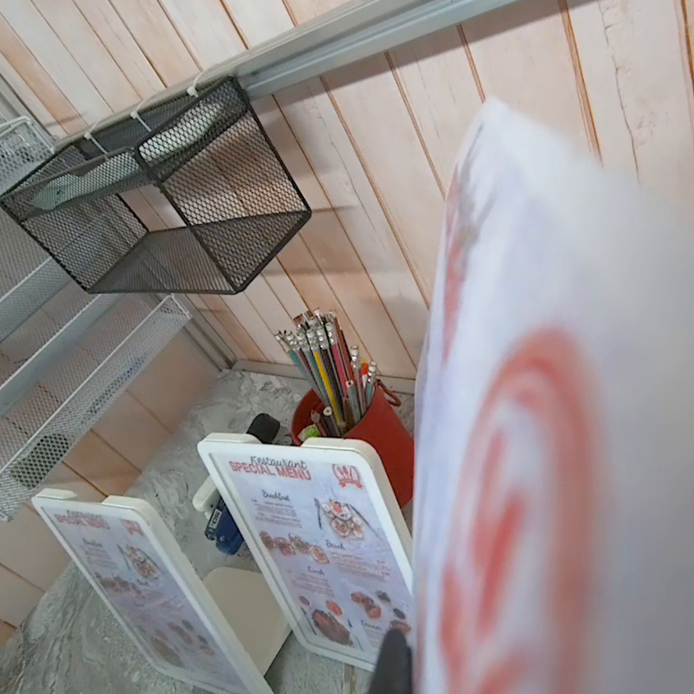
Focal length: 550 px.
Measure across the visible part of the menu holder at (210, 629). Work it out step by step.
Real size ≈ 24.5 cm
Edge pixels: (38, 513), (271, 662)
Size in the image = sqrt((271 - 38)^2 + (662 - 513)^2) = 277 px
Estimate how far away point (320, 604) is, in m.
0.451
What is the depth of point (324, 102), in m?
0.489
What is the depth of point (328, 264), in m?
0.654
